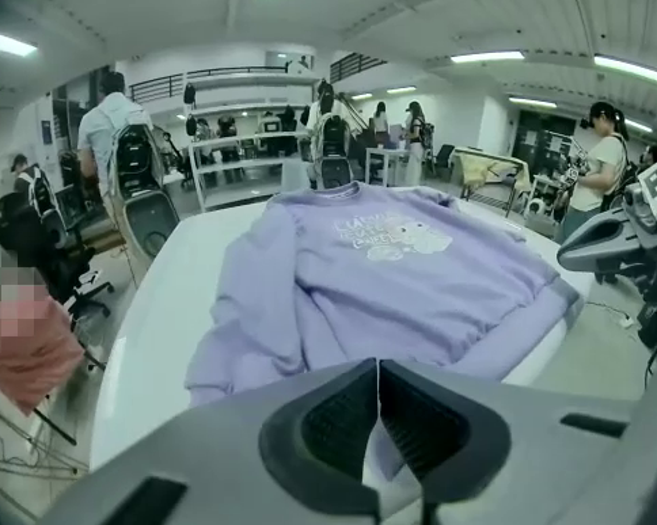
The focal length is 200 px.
Question: Please determine whether the spot at (316, 337) is closer to the camera than the spot at (388, 285). Yes or no?
Answer: yes

Question: the spot at (315, 84) further from lens than the spot at (388, 312)
Yes or no?
Answer: yes

Question: Compare the depth of the spot at (392, 261) and the spot at (411, 152). Which is farther?
Answer: the spot at (411, 152)

Question: Can you tell how far the spot at (534, 261) is from the camera? In cm, please.
Answer: approximately 22.1 cm

Question: Find the distance between the spot at (534, 261) and the spot at (388, 312). In cm, please.
Answer: approximately 26.2 cm

